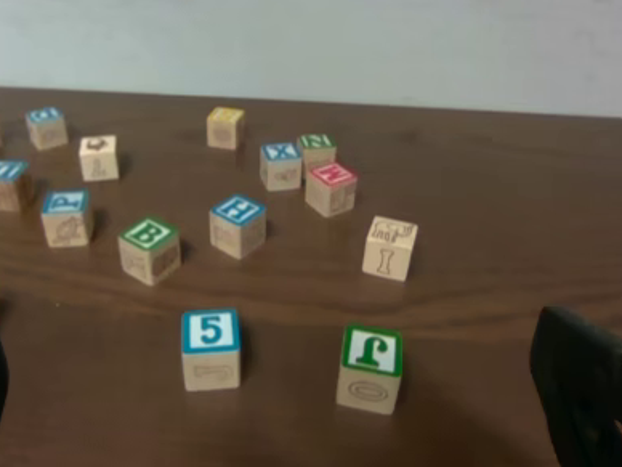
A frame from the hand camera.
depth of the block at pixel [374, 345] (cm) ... 26.9
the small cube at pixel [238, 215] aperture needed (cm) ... 3.9
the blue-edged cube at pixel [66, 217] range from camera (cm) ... 36.8
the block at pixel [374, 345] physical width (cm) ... 3.0
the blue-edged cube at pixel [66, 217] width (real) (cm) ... 3.4
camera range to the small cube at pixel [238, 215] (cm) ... 36.4
